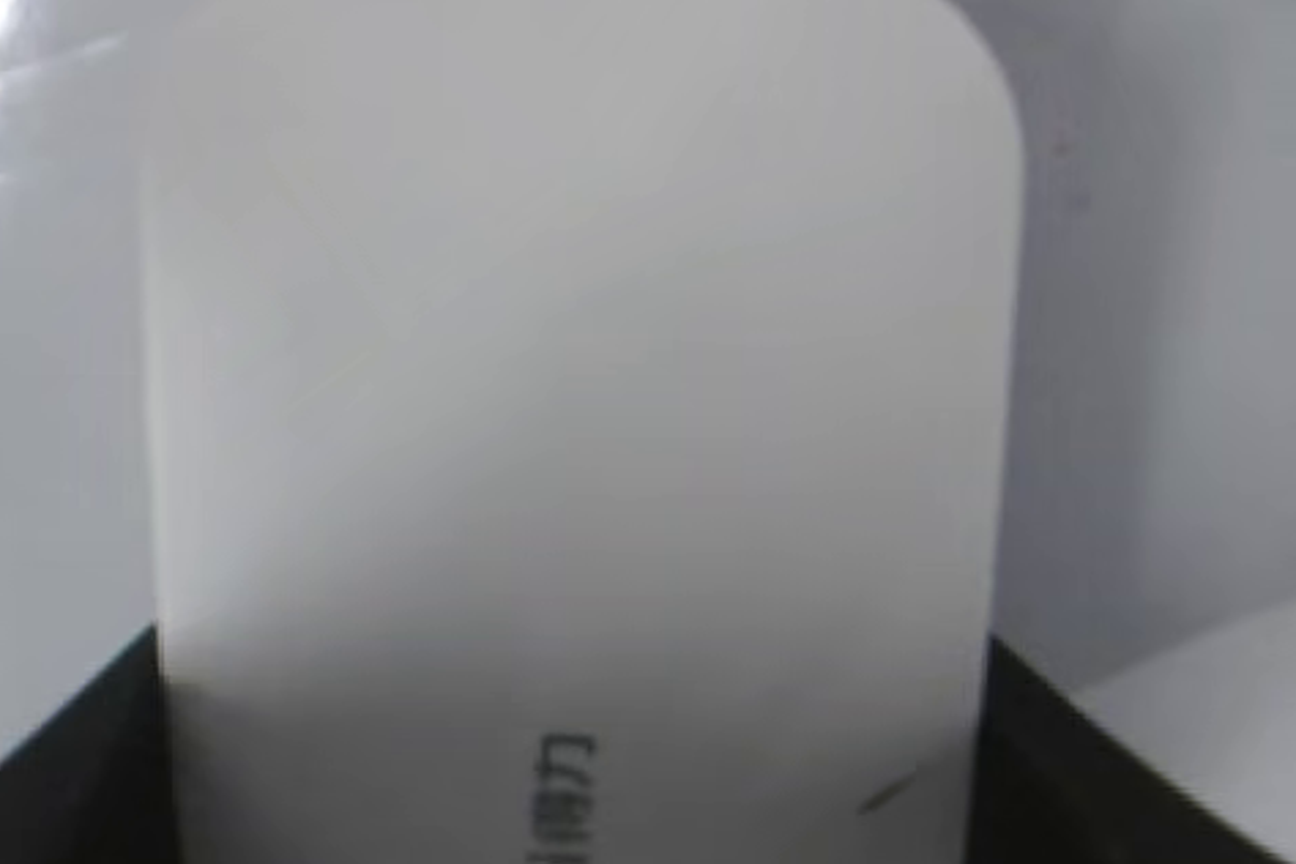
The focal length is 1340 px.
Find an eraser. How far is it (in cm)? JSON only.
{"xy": [567, 441], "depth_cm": 9.4}
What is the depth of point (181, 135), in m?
0.091
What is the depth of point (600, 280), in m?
0.092
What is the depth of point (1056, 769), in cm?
8.9
